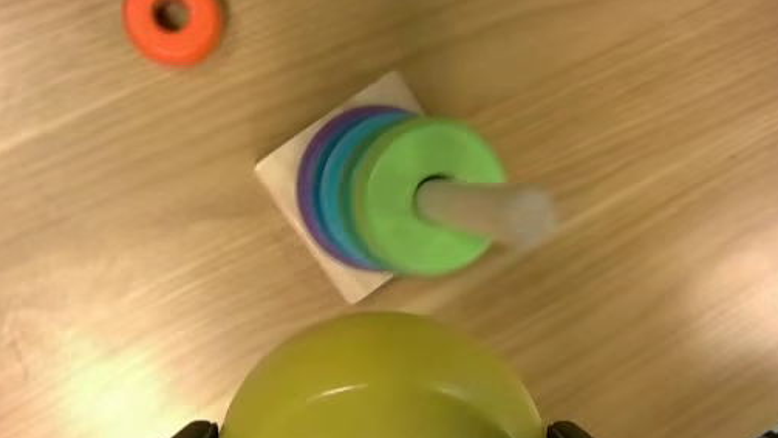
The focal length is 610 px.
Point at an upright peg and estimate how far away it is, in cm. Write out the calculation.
Location: (477, 208)
Edges: (480, 236), (495, 182)
Size in pixels = √((495 - 480)² + (236 - 182)²) = 56 px
Physical size ≈ 1.4 cm
Depth = focal length × physical size / size in pixels = 610 × 1.4 / 56 = 15.2 cm
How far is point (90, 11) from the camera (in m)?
0.277
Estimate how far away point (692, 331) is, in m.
0.370
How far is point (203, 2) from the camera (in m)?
0.268
